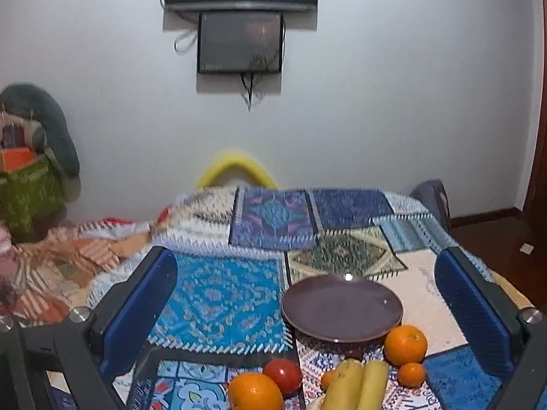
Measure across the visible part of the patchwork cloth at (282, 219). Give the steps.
Physical size ≈ 20.1 cm
Endpoints: (232, 216), (312, 222)
Size in the image = √((312 − 232)² + (222 − 216)²) = 80 px
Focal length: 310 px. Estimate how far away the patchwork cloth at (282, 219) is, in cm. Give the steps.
Depth = focal length × physical size / size in the image = 310 × 20.1 / 80 = 77.9 cm
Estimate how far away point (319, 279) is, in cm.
53.8
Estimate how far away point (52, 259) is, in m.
0.664
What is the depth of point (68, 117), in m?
1.278
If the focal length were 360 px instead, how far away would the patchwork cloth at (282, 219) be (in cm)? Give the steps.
Depth = focal length × physical size / size in the image = 360 × 20.1 / 80 = 90.5 cm
